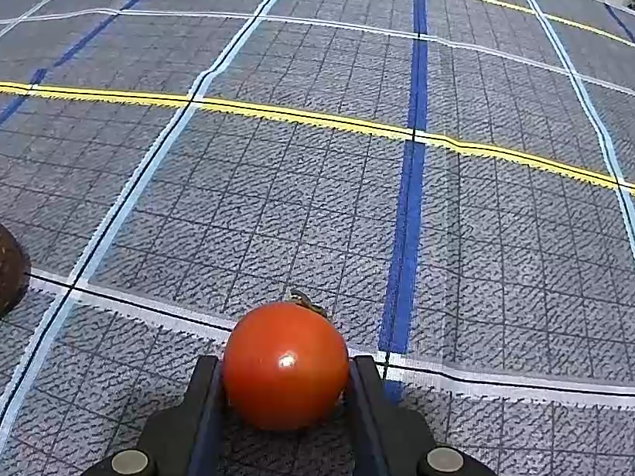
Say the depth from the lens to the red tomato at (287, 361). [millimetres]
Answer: Approximately 103 millimetres.
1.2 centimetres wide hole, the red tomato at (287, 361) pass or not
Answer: no
